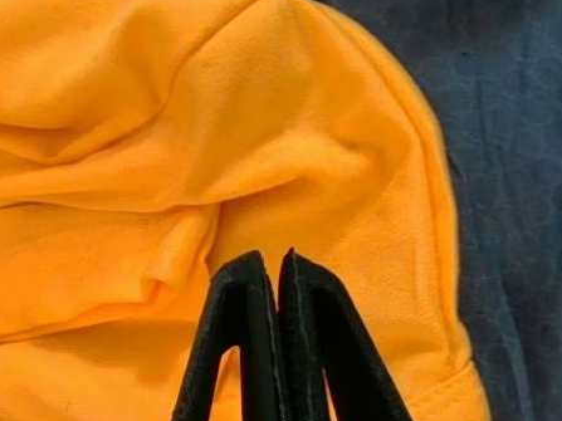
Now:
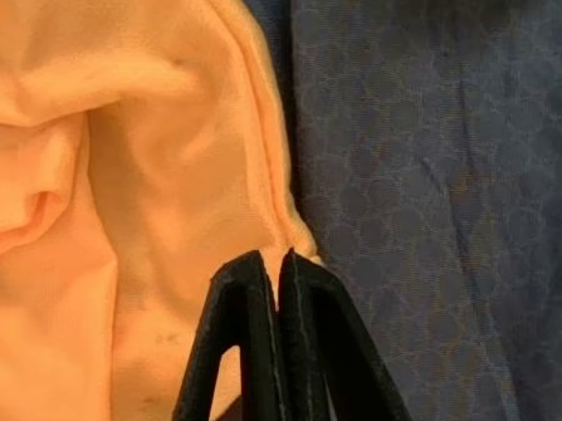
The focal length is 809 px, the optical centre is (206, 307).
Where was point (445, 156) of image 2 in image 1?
[463, 145]
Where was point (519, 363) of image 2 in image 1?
[531, 335]
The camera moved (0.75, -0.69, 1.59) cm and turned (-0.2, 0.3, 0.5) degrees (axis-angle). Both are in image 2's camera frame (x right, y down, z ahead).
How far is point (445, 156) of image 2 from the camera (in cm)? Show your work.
In image 1: (463, 145)
Lens distortion: small
Corrected for the turn = (463, 145) rotated by (0.2, -0.3, -0.5) degrees = (457, 140)
Parallax in y = 140 - 156 = -16 px
Pixels from centre = 140 - 307 = -167 px
Depth = (focal length * move down - pixels from centre * move ahead) / parallax = (809 * (-0.69) - (-167) * 1.59) / (-16) = (-558.21 - (-265.53)) / (-16) = -292.68 / (-16) = 18.3 cm
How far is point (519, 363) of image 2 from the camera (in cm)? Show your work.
In image 1: (531, 335)
Lens distortion: small
Corrected for the turn = (531, 335) rotated by (0.2, -0.3, -0.5) degrees = (526, 329)
Parallax in y = 329 - 363 = -34 px
Pixels from centre = 329 - 307 = 22 px
Depth = (focal length * move down - pixels from centre * move ahead) / parallax = (809 * (-0.69) - 22 * 1.59) / (-34) = (-558.21 - 34.98) / (-34) = -593.19 / (-34) = 17.4 cm
